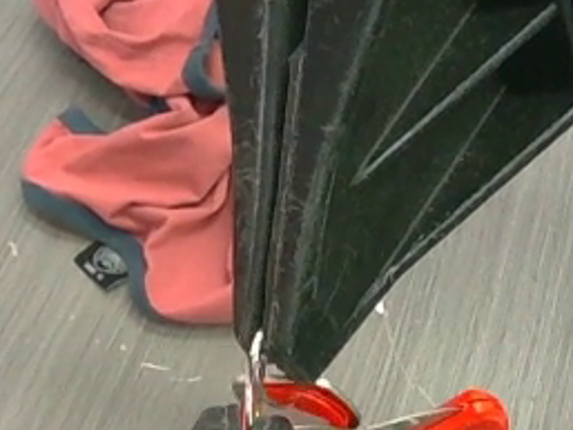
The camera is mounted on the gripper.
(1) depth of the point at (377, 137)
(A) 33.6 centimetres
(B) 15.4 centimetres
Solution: (B)
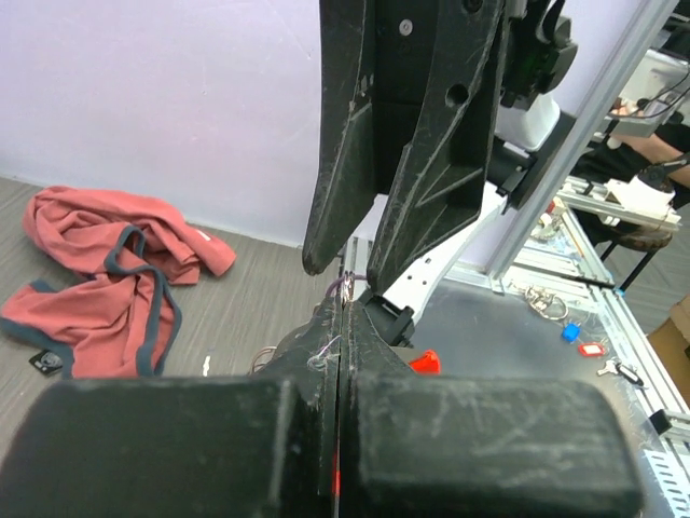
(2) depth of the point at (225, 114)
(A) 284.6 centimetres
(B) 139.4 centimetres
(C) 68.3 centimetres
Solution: (C)
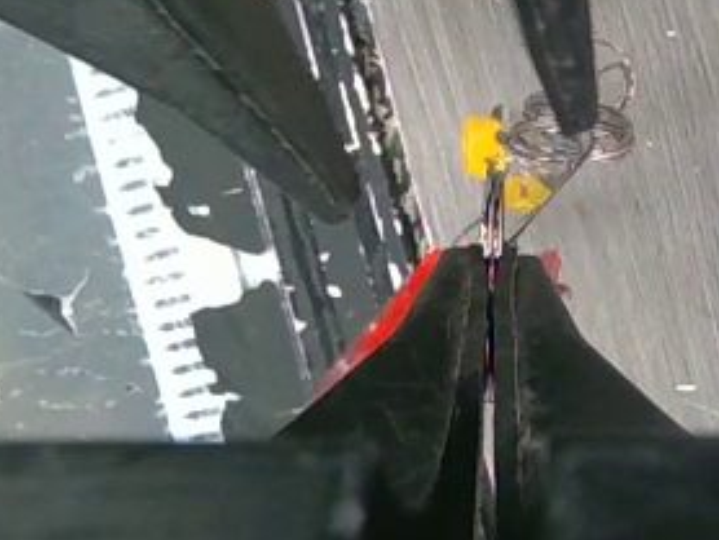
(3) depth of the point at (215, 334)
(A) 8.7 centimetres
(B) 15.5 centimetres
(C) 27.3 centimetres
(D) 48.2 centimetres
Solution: (D)
